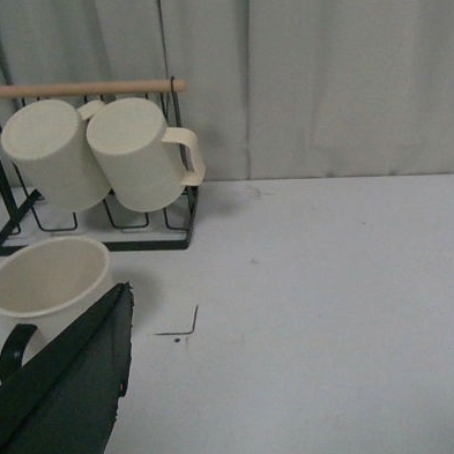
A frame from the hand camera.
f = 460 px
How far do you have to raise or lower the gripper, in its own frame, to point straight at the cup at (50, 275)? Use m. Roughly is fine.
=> down by 0.20m
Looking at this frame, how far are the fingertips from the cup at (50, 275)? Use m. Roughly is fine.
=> about 0.37m
